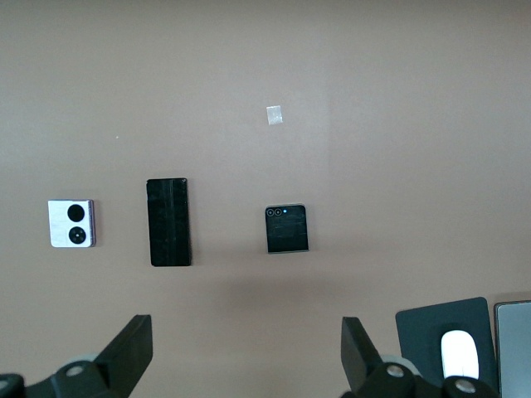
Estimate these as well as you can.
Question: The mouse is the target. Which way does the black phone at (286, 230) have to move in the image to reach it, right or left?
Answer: right

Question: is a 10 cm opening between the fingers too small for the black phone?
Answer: no

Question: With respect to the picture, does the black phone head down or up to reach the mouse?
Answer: down

